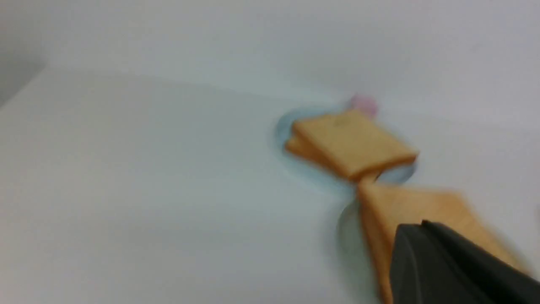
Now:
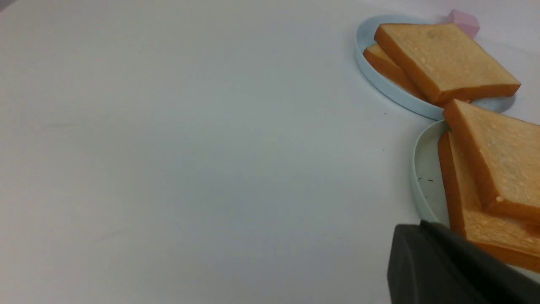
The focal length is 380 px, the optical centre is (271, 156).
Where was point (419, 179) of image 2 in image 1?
[344, 257]
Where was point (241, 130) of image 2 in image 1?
[183, 242]
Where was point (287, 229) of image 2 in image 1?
out of view
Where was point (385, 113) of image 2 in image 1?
[310, 198]
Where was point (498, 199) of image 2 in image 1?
hidden
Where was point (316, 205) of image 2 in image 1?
[256, 303]
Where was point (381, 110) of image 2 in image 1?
[306, 196]
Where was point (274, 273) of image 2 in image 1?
out of view
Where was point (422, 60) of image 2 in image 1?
[333, 147]
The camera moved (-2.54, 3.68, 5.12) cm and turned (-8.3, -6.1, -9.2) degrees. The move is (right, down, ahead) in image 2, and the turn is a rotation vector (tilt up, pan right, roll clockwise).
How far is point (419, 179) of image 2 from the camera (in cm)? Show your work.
In image 1: (344, 257)
Lens distortion: small
With the camera's turn undone = (344, 257) rotated by (8.3, 6.1, 9.2) degrees = (371, 215)
Disparity in x = 371 − 419 = -48 px
Pixels from centre = 371 − 271 = 100 px
Depth = (focal length × move right − pixels from centre × move ahead) / disparity = (380 × (-2.54) − 100 × 5.12) / (-48) = (-965.2 − 512) / (-48) = -1477.2 / (-48) = 30.8 cm
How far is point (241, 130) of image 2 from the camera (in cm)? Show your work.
In image 1: (183, 242)
Lens distortion: small
With the camera's turn undone = (183, 242) rotated by (8.3, 6.1, 9.2) degrees = (218, 173)
Disparity in y = 173 − 130 = 43 px
Pixels from centre = 173 − 156 = 17 px
Depth = (focal length × move down − pixels from centre × move ahead) / disparity = (380 × 3.68 − 17 × 5.12) / 43 = (1398.4 − 87.04) / 43 = 1311.36 / 43 = 30.5 cm
